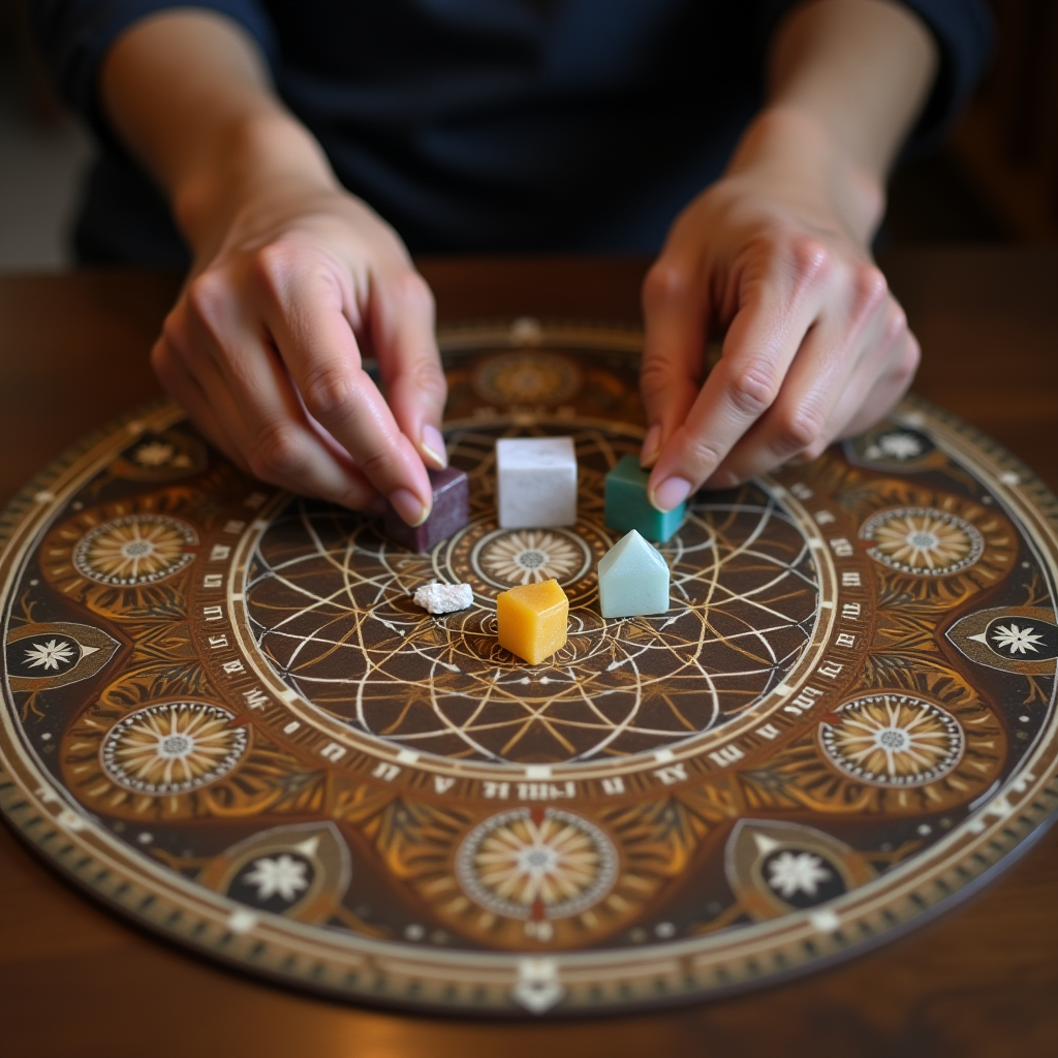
Distance, the yellow crystal cube near <532, 620> to the teal green cube near <636, 503>? Answer: about 6.4 cm
the white marble cube near <535, 481> broader than 5 cm Answer: no
From this photo, how wide is the teal green cube near <636, 503>? Answer: about 2.4 cm
Across, is the purple crystal cube near <439, 516> bigger than 0.8 cm? Answer: yes
